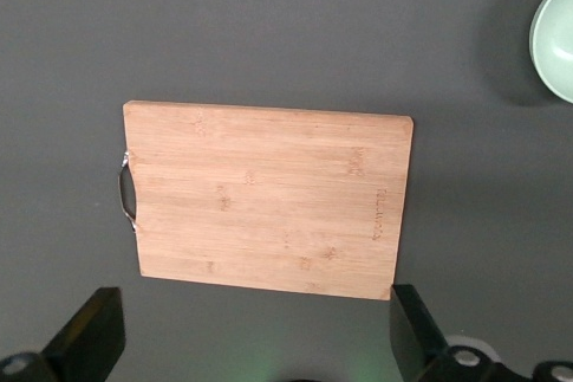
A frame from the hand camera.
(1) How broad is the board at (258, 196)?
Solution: 32.3 centimeters.
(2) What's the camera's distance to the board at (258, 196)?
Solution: 54.7 centimeters.
